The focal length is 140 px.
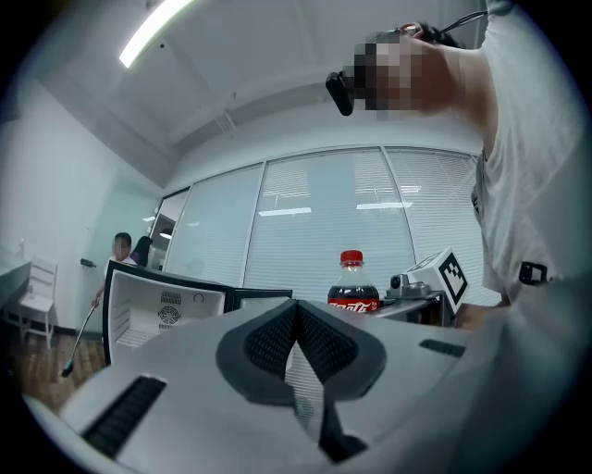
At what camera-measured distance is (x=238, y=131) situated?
5.531ft

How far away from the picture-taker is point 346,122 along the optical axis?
120.5 centimetres

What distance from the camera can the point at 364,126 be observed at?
1.127 metres

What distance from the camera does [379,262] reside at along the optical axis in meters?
0.719

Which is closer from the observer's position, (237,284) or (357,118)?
(237,284)

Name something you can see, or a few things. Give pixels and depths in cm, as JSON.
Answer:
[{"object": "bottle", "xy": [351, 292], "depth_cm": 14.7}]

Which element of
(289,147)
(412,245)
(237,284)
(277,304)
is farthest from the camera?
(289,147)

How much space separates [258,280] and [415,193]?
1.244 m

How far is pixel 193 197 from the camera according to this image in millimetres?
1432

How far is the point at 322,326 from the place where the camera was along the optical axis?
0.253 ft

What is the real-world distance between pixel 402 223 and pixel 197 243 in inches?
65.01

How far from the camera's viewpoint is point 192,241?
1.174 meters

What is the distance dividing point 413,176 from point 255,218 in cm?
126.2

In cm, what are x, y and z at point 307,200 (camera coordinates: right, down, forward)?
(7.8, -25.6, 98.7)

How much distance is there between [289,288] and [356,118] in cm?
180.9

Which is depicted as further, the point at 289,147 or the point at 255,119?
the point at 255,119

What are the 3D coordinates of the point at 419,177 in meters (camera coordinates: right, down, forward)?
(0.940, -0.450, 0.818)

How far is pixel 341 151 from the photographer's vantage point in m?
1.079
